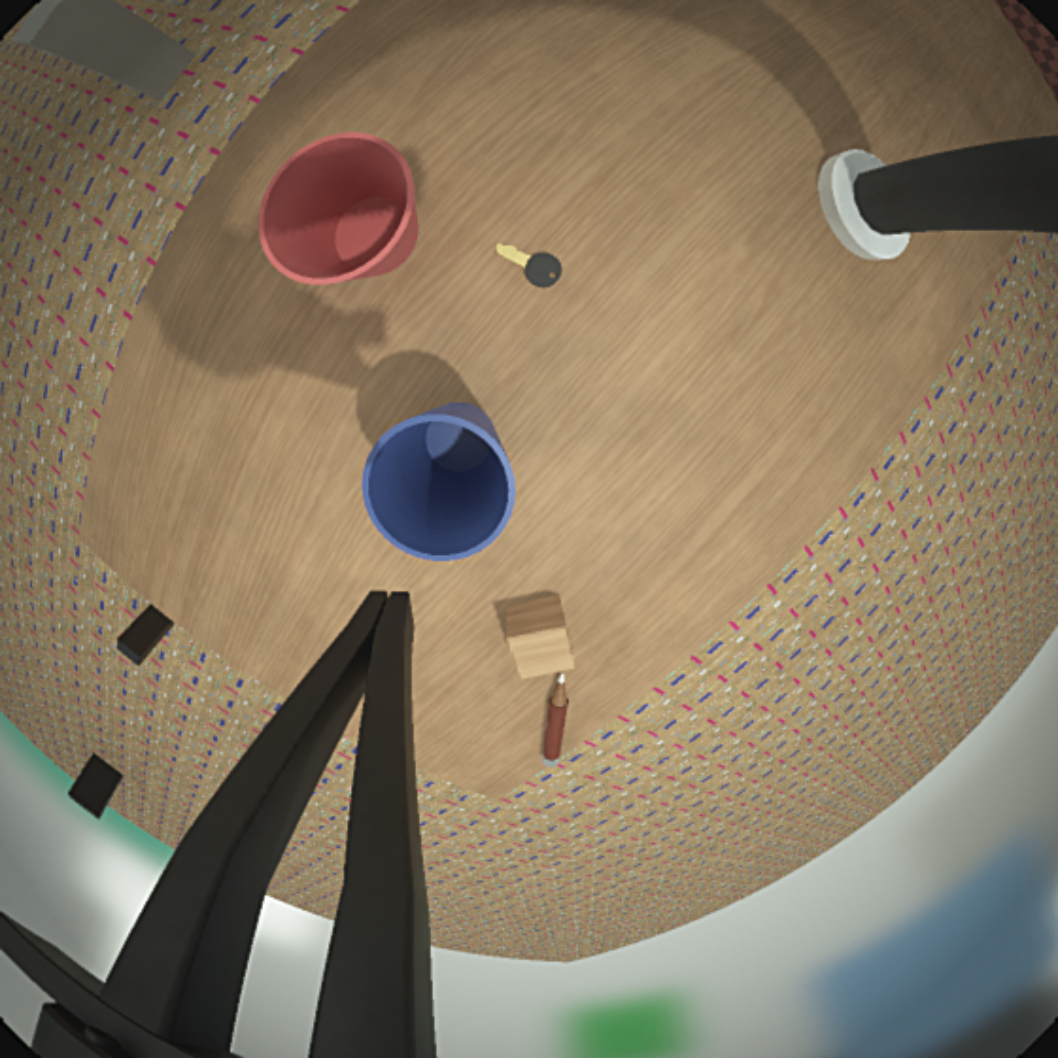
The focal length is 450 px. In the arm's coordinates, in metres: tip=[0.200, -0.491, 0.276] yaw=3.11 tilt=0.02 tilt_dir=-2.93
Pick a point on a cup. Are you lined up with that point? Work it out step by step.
Cup: at (441, 484)
Where the gripper would land: (457, 440)
Error right in the image ≈ -0.008 m
Error up in the image ≈ -0.021 m
Image right, in the arm's axes = (cos(yaw), sin(yaw)) = (cos(3.11), sin(3.11)) = (-1.000, 0.032)
Image up, in the arm's axes = (-sin(yaw), cos(yaw)) = (-0.032, -1.000)
Move = error right × image right + error up × image up = -0.008 × (-1.000, 0.032) + (-0.021) × (-0.032, -1.000) = (0.009, 0.021) m
Target = tip + move = (0.200, -0.491) + (0.009, 0.021) = (0.209, -0.470) m
Distance to move = √(0.009² + 0.021²) = 0.023 m
Lined up (within 0.02 m)? 0.023 ≥ 0.02, so no
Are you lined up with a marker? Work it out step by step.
Marker: at (556, 724)
Where the gripper would land: (457, 440)
Error right in the image ≈ 0.073 m
Error up in the image ≈ -0.254 m
Image right, in the arm's axes = (cos(yaw), sin(yaw)) = (cos(3.11), sin(3.11)) = (-1.000, 0.032)
Image up, in the arm's axes = (-sin(yaw), cos(yaw)) = (-0.032, -1.000)
Move = error right × image right + error up × image up = 0.073 × (-1.000, 0.032) + (-0.254) × (-0.032, -1.000) = (-0.065, 0.256) m
Target = tip + move = (0.200, -0.491) + (-0.065, 0.256) = (0.135, -0.235) m
Distance to move = √((-0.065)² + 0.256²) = 0.264 m
Lined up (within 0.02 m)? 0.264 ≥ 0.02, so no
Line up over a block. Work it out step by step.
Block: at (539, 637)
Where the gripper would land: (457, 440)
Error right in the image ≈ 0.053 m
Error up in the image ≈ -0.129 m
Image right, in the arm's axes = (cos(yaw), sin(yaw)) = (cos(3.11), sin(3.11)) = (-1.000, 0.032)
Image up, in the arm's axes = (-sin(yaw), cos(yaw)) = (-0.032, -1.000)
Move = error right × image right + error up × image up = 0.053 × (-1.000, 0.032) + (-0.129) × (-0.032, -1.000) = (-0.049, 0.131) m
Target = tip + move = (0.200, -0.491) + (-0.049, 0.131) = (0.151, -0.360) m
Distance to move = √((-0.049)² + 0.131²) = 0.140 m
Lined up before moving (within 0.02 m)? 0.140 ≥ 0.02, so no
